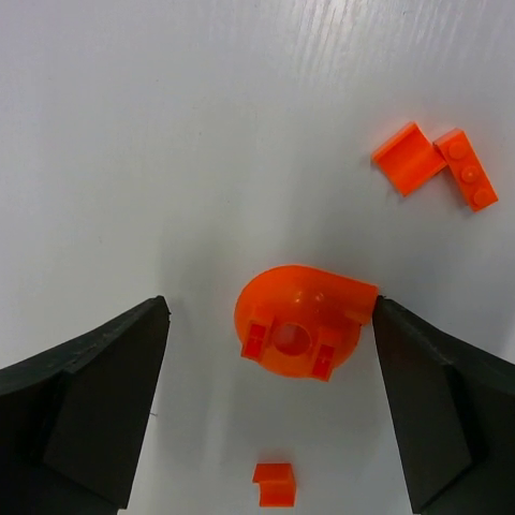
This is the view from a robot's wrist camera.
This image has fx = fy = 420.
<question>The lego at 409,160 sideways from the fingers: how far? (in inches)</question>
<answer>Right 1.7 inches.</answer>
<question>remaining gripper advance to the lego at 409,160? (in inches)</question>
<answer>0.8 inches.</answer>
